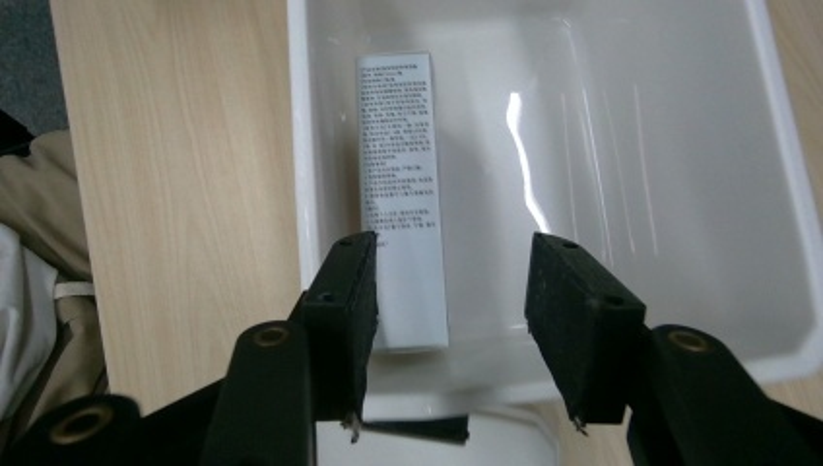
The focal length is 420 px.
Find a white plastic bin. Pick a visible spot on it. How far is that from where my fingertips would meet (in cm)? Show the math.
Where the fingertips would meet: pixel (444, 257), depth ≈ 11.2 cm
White plastic bin: pixel (618, 144), depth ≈ 28.3 cm
Forward = object depth - fingertip depth = 28.3 - 11.2 = 17.1 cm
Right of the fingertips ≈ 13.1 cm
Down from the fingertips ≈ -6.6 cm
Straight-line distance = √(forward² + right² + down²) = √(17.1² + 13.1² + (-6.6)²) = 22.5 cm
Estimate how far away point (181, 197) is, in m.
0.284
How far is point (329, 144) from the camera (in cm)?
17.5
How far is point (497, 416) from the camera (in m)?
0.235
